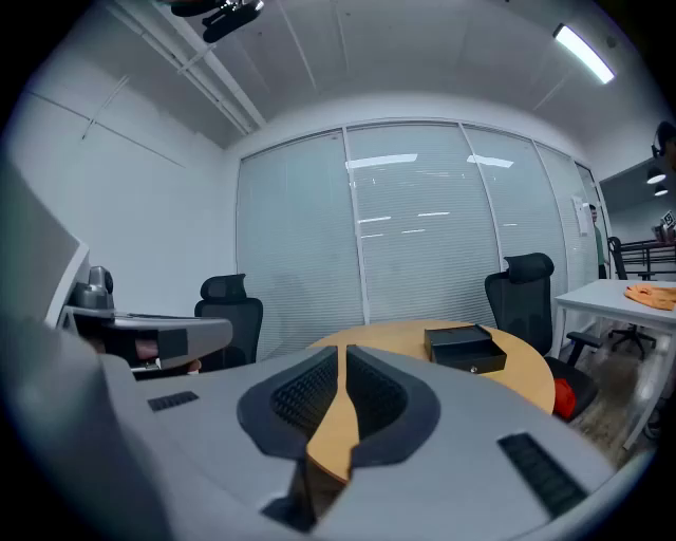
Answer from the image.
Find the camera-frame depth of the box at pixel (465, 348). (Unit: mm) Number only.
441
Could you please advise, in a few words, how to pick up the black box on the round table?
Grip one side wall and keep it level.
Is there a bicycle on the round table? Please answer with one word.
No
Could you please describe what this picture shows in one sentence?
A wide-angle view from a grey gripper shows an office with a round wooden table holding a black box, black office chairs, and a frosted glass partition behind them.
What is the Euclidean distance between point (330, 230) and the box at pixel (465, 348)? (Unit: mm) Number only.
998
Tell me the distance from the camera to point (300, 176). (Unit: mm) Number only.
1140
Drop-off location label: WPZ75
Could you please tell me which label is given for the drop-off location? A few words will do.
The label is WPZ75.
